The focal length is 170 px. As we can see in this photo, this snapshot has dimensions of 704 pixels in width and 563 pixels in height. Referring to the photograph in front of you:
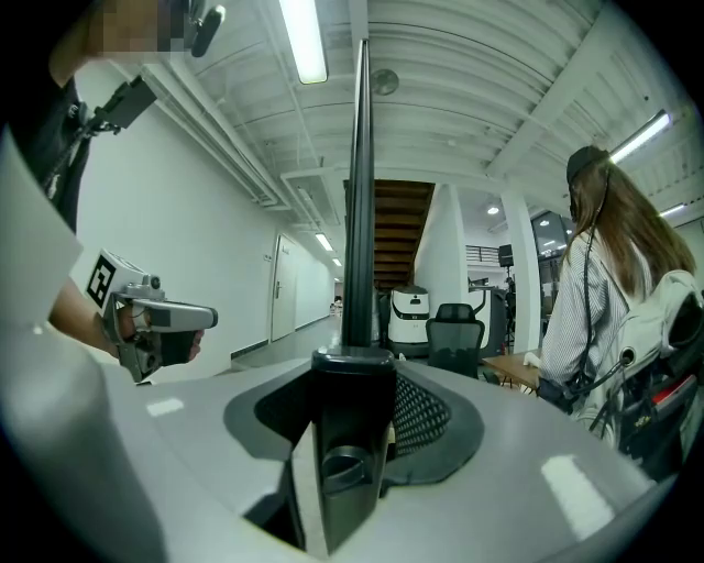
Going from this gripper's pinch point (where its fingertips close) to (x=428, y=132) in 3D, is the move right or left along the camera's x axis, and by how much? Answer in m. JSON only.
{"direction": "right", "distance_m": 0.765}

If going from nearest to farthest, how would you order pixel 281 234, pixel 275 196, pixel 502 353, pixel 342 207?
pixel 502 353
pixel 275 196
pixel 342 207
pixel 281 234

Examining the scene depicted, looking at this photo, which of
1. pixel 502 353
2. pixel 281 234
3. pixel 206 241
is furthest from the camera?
pixel 281 234

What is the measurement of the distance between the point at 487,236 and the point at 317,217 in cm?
403.3

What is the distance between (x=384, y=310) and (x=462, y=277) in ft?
4.231

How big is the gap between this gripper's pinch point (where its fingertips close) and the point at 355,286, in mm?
50

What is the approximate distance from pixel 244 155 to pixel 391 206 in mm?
1934

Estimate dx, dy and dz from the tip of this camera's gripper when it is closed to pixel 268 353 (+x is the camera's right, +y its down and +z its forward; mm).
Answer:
(-1356, 1133, 2251)

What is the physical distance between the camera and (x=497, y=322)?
170.9 centimetres

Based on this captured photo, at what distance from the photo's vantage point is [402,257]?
322.5 cm

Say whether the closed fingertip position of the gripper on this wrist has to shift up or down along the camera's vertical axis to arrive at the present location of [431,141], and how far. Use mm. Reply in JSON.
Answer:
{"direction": "up", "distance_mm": 1542}

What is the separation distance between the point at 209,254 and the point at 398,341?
2.642 metres

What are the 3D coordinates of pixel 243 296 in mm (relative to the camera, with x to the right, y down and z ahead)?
(-1592, 245, 2129)

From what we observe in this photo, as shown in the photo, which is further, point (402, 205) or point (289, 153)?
point (402, 205)

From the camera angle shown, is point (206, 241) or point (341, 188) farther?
point (341, 188)

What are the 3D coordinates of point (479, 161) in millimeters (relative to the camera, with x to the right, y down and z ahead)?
(1542, -1465, 1507)

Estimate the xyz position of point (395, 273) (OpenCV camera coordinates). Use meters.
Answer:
(0.899, -0.134, 3.568)

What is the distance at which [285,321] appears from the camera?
3327mm

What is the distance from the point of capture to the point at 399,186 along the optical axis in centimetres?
204.4

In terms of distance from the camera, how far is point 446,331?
4.203ft

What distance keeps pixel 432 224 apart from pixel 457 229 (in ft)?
2.110

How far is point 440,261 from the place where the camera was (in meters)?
2.138

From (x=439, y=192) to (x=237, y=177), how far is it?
2693mm

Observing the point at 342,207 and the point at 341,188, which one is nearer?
the point at 341,188

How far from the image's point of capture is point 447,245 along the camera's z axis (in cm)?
195.8

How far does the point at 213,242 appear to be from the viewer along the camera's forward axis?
5.157 feet

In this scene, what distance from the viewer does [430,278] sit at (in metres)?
2.434
